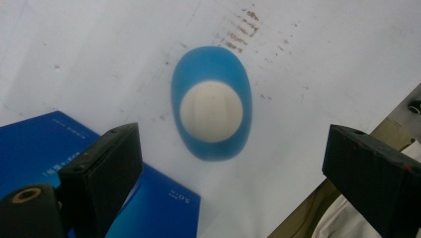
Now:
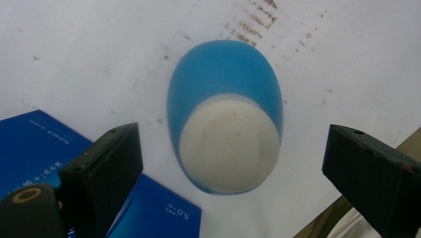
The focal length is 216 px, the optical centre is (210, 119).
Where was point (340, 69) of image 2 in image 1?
[314, 69]
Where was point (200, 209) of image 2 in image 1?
[199, 196]
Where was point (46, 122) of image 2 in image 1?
[64, 121]
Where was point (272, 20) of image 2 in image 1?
[255, 30]
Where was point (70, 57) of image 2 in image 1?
[85, 64]
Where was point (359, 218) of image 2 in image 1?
[346, 205]
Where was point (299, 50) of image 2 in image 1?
[278, 54]
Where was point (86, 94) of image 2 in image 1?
[99, 96]
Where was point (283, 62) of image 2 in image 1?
[266, 65]
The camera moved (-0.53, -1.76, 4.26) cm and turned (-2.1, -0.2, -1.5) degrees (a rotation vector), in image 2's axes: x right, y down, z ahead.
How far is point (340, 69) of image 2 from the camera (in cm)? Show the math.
Same point in image 1: (314, 69)
Lens distortion: small
Without the rotation = (314, 69) rotated by (2.1, 0.2, 1.5) degrees = (317, 63)
Disparity in x = 317 - 340 = -23 px
Pixels from centre = 317 - 210 = 107 px
Depth = (focal length * move right - pixels from centre * move ahead) / disparity = (216 * (-0.53) - 107 * 4.26) / (-23) = (-114.48 - 455.82) / (-23) = -570.3 / (-23) = 24.8 cm
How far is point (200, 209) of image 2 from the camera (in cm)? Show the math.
Same point in image 1: (199, 196)
Lens distortion: small
Without the rotation = (199, 196) rotated by (2.1, 0.2, 1.5) degrees = (198, 187)
Disparity in y = 187 - 209 = -22 px
Pixels from centre = 187 - 119 = 68 px
Depth = (focal length * move down - pixels from centre * move ahead) / disparity = (216 * (-1.76) - 68 * 4.26) / (-22) = (-380.16 - 289.68) / (-22) = -669.84 / (-22) = 30.4 cm
